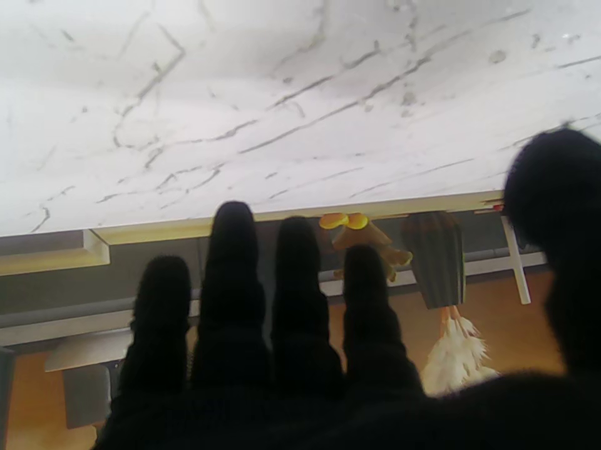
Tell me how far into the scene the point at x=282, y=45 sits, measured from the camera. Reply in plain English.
The point at x=282, y=45 lies at roughly 130 millimetres from the camera.
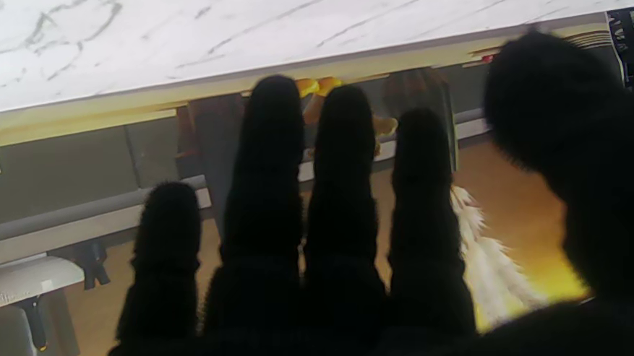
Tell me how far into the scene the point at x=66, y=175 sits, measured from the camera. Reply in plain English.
The point at x=66, y=175 lies at roughly 515 millimetres from the camera.
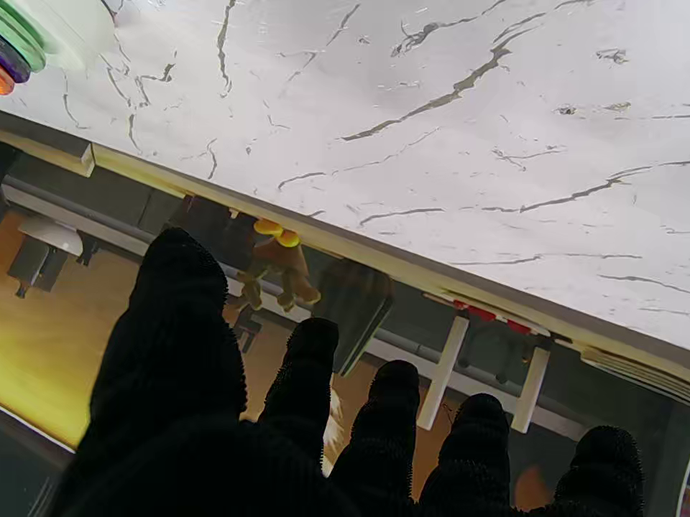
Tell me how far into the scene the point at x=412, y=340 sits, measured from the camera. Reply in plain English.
The point at x=412, y=340 lies at roughly 630 millimetres from the camera.
